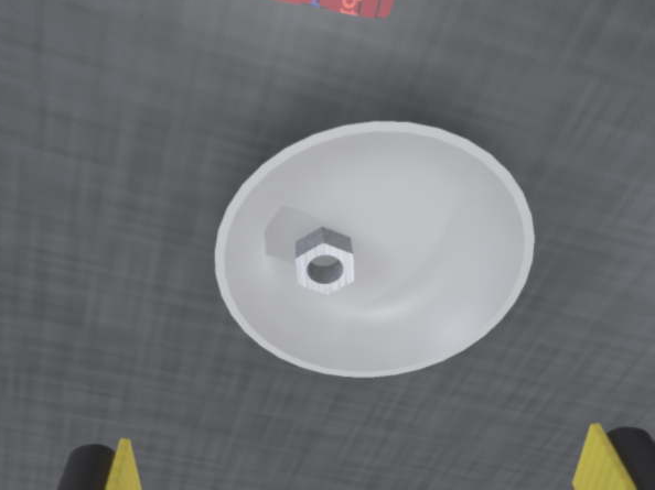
> Is the bowl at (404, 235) at a distance of less than 20 centimetres from the tips of the gripper fingers?
yes
> How far is the fingertip position from the nut? Give it in centimetres. Say it as you would aloud.
eleven centimetres
> Point (358, 336) — depth? Give it in centimetres. Say it as you would aloud.
twenty-three centimetres
> Give me the depth of point (462, 380). Give it in centimetres. Say it as you would aloud.
twenty-six centimetres
> Relative to my gripper, is point (446, 336) on the left or the right?
right
